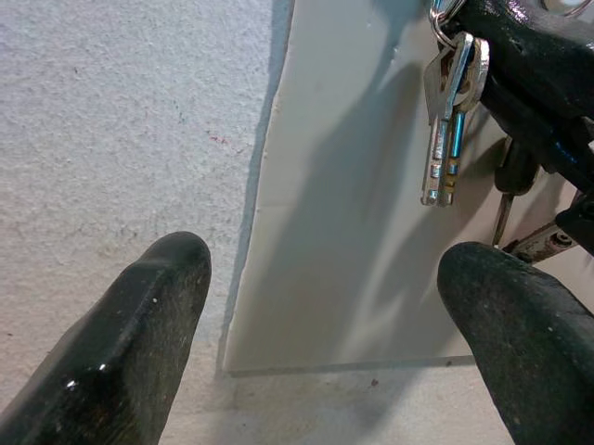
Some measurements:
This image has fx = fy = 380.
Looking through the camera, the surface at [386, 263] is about 0.19 m away.
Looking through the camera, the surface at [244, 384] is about 0.19 m away.
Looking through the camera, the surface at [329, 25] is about 0.14 m away.
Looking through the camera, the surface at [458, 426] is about 0.27 m away.
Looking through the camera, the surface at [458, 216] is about 0.19 m away.
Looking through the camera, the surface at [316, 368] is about 0.21 m away.
